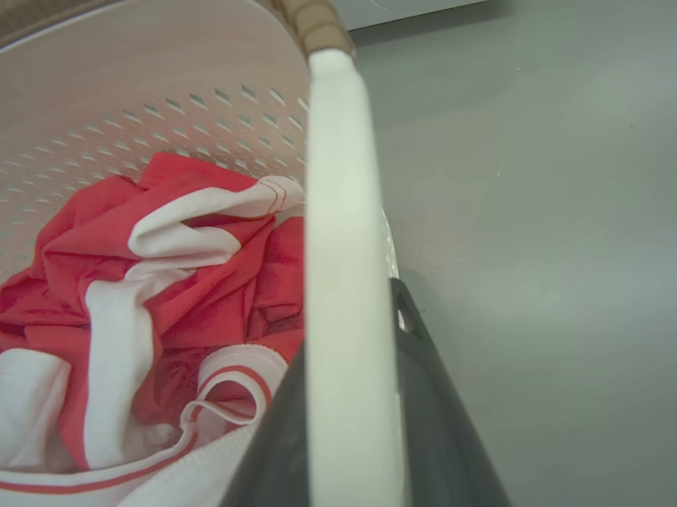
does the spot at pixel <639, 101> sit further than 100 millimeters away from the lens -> yes
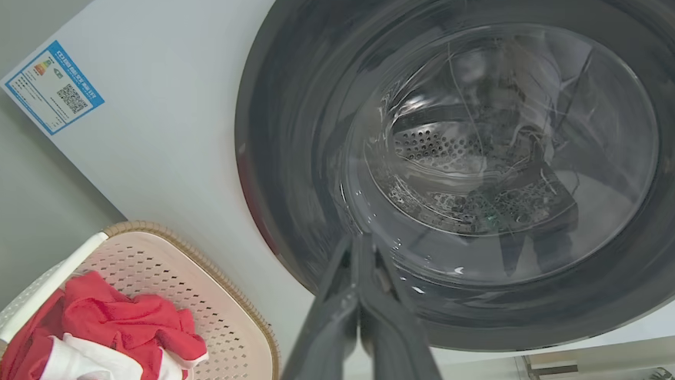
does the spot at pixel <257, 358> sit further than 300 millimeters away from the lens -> yes
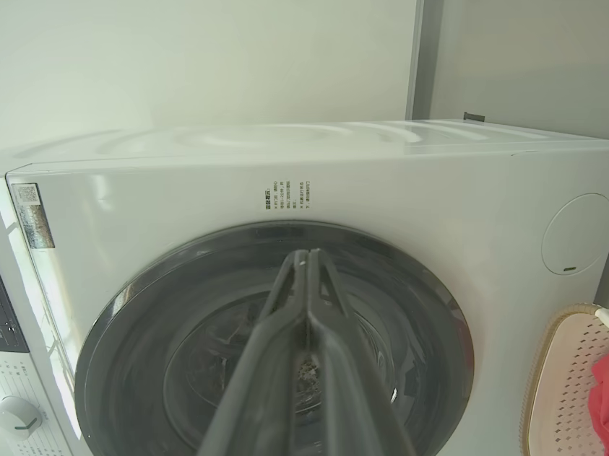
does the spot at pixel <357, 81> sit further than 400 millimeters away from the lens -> yes
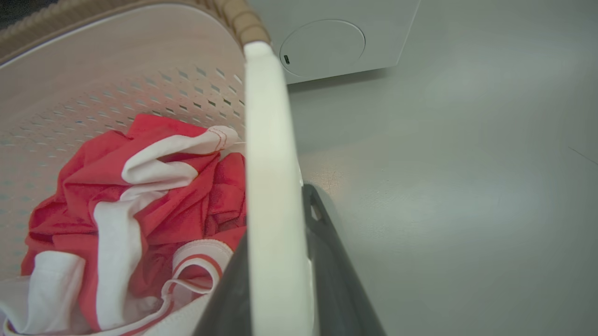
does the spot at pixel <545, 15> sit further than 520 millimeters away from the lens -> no
